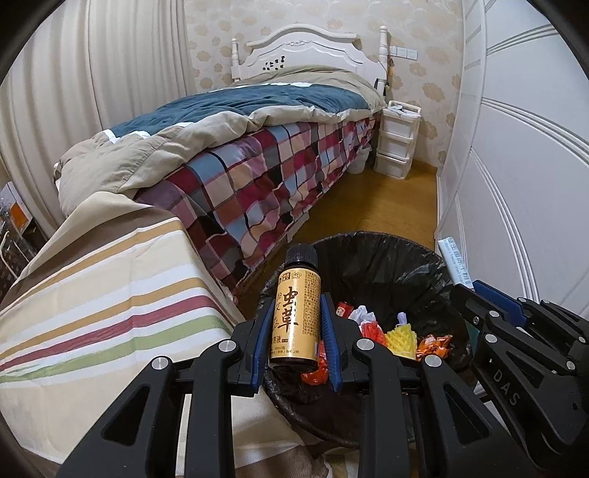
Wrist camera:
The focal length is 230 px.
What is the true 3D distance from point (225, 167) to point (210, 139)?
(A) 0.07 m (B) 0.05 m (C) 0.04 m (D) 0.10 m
(A)
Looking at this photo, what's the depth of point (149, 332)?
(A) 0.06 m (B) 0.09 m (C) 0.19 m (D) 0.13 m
(D)
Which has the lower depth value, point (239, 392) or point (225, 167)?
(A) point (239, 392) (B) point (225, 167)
(A)
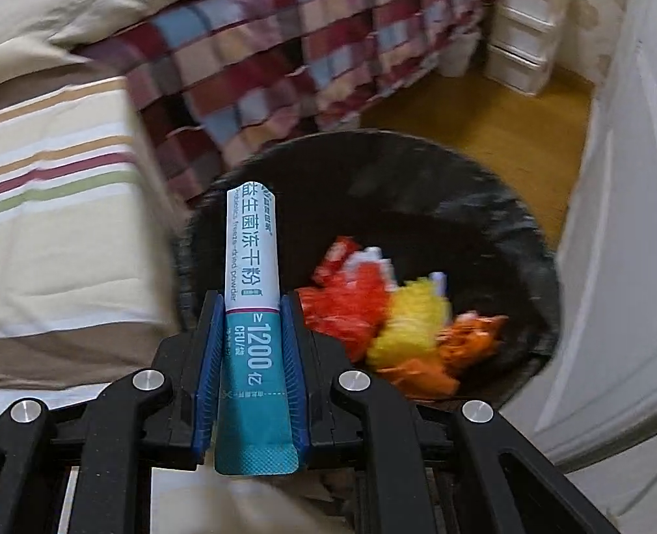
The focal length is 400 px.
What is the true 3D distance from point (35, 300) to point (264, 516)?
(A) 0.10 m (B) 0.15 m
(B)
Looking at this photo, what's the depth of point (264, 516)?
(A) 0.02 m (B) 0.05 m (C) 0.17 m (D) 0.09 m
(C)
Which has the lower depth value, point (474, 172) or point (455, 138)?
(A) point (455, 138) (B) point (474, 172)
(B)
